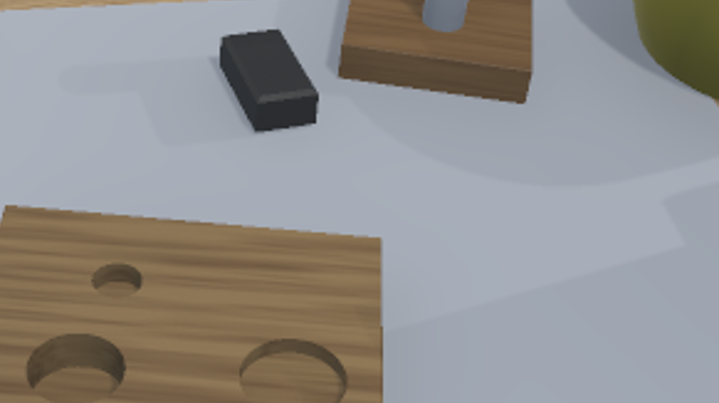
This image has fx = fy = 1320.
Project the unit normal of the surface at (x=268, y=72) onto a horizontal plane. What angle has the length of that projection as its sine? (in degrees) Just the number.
0

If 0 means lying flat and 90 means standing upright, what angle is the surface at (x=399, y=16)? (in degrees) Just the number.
0

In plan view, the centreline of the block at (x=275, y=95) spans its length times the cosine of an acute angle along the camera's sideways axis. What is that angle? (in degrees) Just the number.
68

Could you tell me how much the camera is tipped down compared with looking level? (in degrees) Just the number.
39

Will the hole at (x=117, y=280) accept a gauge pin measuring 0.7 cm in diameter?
Yep.

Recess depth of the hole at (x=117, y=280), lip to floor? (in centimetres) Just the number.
0.6

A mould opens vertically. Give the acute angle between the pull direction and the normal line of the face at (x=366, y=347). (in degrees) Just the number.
1

